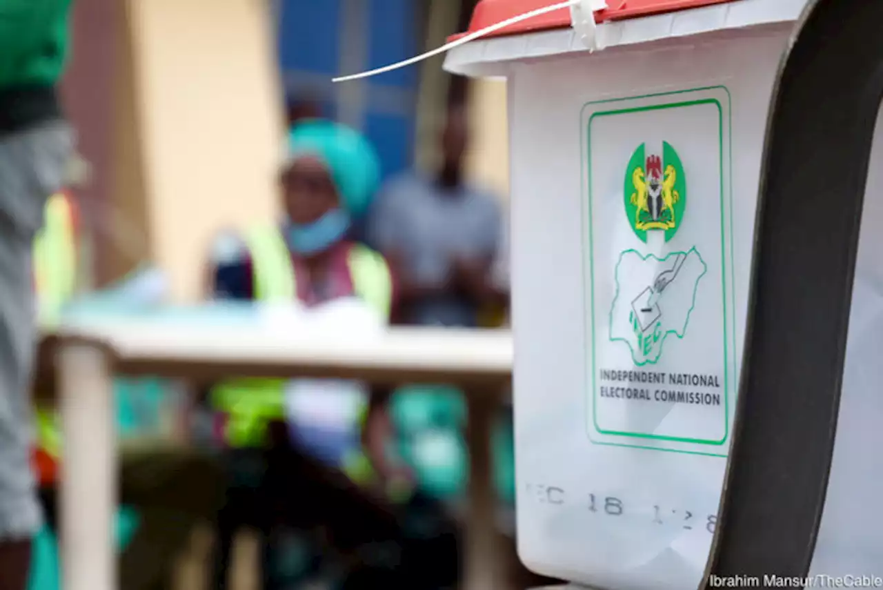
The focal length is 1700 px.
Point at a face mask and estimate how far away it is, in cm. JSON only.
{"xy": [319, 232], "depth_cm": 453.2}
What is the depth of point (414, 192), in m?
5.17
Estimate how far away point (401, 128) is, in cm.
652.8
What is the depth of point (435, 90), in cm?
652.3
